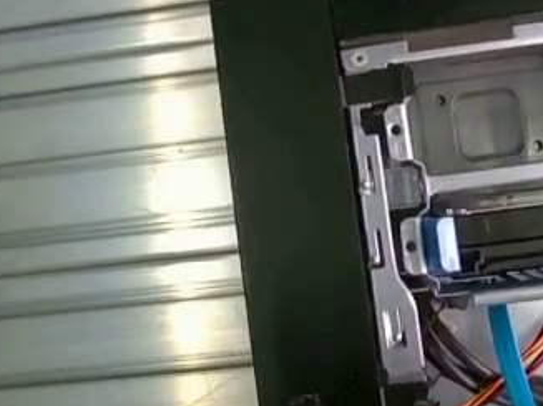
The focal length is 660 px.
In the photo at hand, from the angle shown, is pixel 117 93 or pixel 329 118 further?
pixel 117 93

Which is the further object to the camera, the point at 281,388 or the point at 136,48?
the point at 136,48

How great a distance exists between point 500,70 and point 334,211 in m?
0.206

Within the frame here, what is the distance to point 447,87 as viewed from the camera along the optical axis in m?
0.355

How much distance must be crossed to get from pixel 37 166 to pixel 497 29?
288mm

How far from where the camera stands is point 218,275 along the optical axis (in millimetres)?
378

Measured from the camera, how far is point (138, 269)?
0.383 metres

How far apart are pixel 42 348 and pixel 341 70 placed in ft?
0.908

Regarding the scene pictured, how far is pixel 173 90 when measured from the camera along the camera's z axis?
380 mm

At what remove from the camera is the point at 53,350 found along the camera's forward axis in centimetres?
38.9

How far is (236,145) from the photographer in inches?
7.72

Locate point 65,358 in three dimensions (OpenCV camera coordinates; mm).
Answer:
(-118, 89, 388)

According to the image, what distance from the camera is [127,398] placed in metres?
0.384

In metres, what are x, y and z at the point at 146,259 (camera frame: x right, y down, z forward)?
(-0.071, 0.032, 0.383)

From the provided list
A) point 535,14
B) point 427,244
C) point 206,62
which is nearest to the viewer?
point 535,14

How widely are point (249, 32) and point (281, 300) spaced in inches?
3.16

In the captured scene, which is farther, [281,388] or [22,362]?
[22,362]

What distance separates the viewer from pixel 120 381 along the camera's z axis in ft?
1.261

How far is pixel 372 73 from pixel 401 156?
2.8cm

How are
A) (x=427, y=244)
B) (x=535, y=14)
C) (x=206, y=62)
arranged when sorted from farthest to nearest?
(x=206, y=62), (x=427, y=244), (x=535, y=14)

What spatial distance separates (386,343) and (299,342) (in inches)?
1.01

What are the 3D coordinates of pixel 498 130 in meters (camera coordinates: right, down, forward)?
(0.125, -0.040, 0.353)

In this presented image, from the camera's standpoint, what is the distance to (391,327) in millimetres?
196
